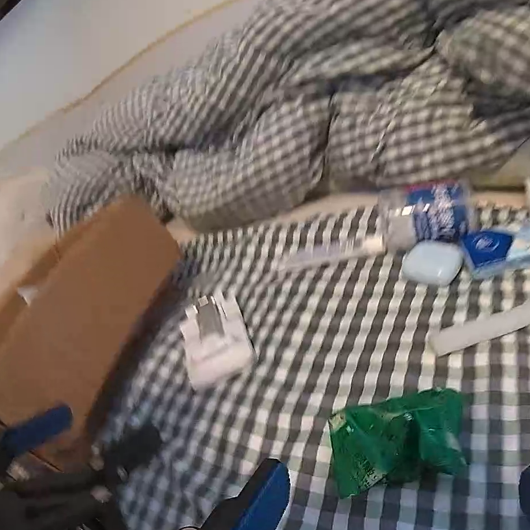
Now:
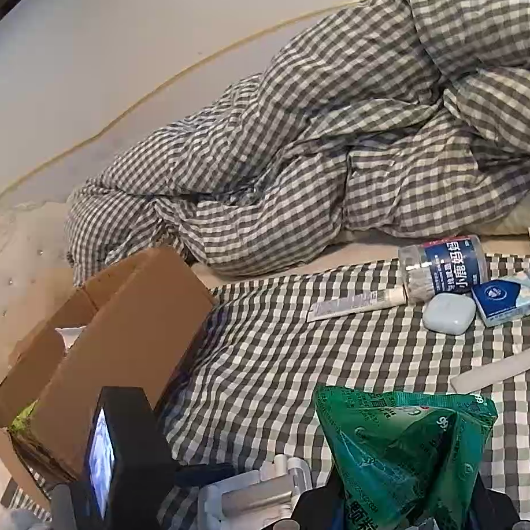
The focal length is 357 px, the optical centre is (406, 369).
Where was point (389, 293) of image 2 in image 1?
[367, 241]
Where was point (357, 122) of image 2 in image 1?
[342, 65]
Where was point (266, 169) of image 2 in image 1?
[245, 116]
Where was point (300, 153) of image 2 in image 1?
[280, 97]
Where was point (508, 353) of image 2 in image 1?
[497, 309]
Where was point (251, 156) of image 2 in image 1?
[229, 104]
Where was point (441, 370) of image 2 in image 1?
[419, 326]
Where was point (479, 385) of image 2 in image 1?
[461, 344]
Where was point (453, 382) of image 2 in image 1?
[432, 340]
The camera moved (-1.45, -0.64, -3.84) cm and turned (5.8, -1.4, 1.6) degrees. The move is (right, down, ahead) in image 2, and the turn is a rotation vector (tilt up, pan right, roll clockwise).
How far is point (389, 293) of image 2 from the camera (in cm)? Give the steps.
Match in image 1: (367, 241)
Lens distortion: too large to triangulate
Estimated depth: about 38.4 cm
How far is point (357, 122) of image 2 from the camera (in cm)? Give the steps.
Match in image 1: (342, 65)
Lens distortion: too large to triangulate
Estimated depth: about 37.6 cm
